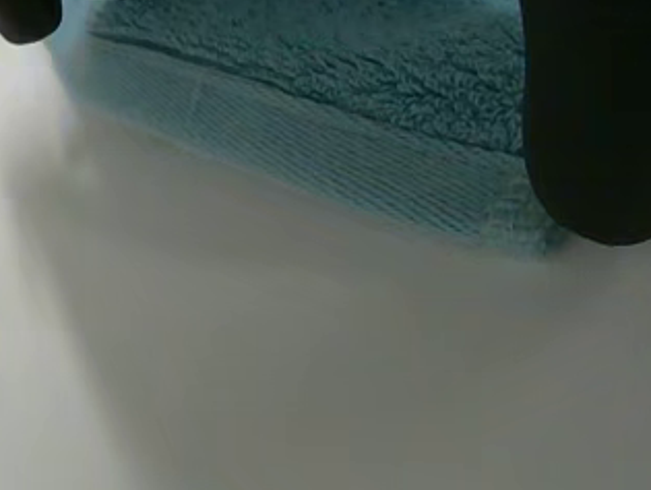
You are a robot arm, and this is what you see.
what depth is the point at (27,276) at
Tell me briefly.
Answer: Looks like 15.1 cm.
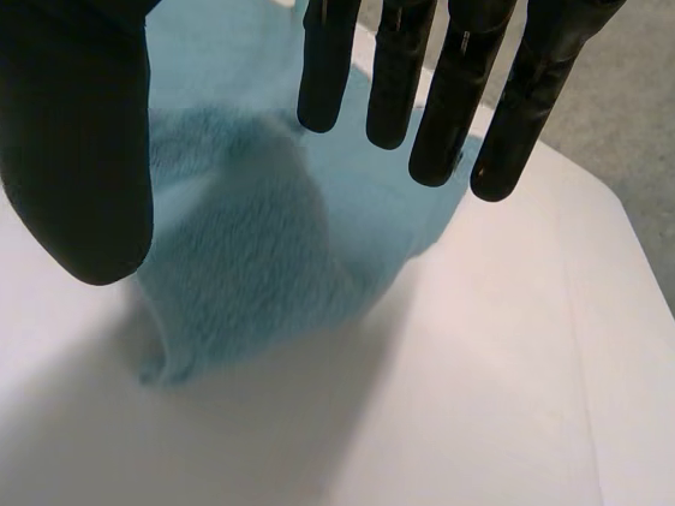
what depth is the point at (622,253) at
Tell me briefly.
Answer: Looks like 49.6 cm.
